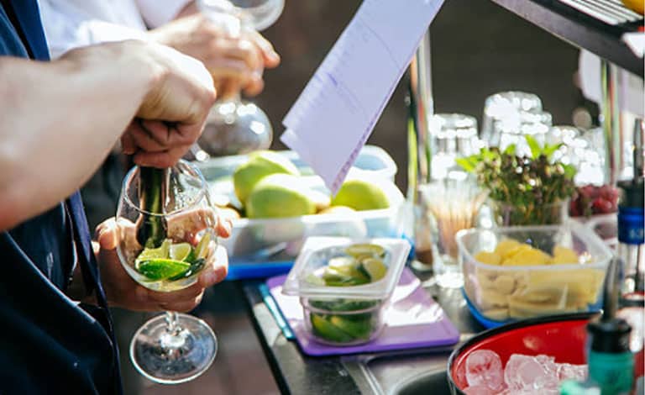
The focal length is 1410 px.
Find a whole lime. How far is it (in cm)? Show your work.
Pixel: (280, 197)
Edges: (247, 200), (312, 196)
Size in pixels = sqrt((312 - 247)**2 + (200 - 196)**2) = 65 px
Physical size ~ 8.1 cm
Depth = focal length * physical size / size in pixels = 1410 * 8.1 / 65 = 175.7 cm
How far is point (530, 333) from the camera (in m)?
1.293
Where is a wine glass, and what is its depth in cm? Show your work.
Pixel: (169, 265)
Edges: (162, 169), (175, 382)
Size in pixels = sqrt((175 - 162)**2 + (382 - 169)**2) = 213 px
Physical size ~ 20.2 cm
Depth = focal length * physical size / size in pixels = 1410 * 20.2 / 213 = 133.7 cm
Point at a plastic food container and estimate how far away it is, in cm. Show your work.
Pixel: (362, 164)
Edges: (197, 165), (394, 162)
Size in pixels = sqrt((394 - 197)**2 + (165 - 162)**2) = 197 px
Physical size ~ 27.5 cm
Depth = focal length * physical size / size in pixels = 1410 * 27.5 / 197 = 196.8 cm
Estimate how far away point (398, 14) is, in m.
1.327
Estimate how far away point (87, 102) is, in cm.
106.0
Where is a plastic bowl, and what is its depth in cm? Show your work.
Pixel: (532, 281)
Edges: (464, 279), (605, 269)
Size in pixels = sqrt((605 - 464)**2 + (279 - 269)**2) = 141 px
Physical size ~ 14.9 cm
Depth = focal length * physical size / size in pixels = 1410 * 14.9 / 141 = 149.0 cm
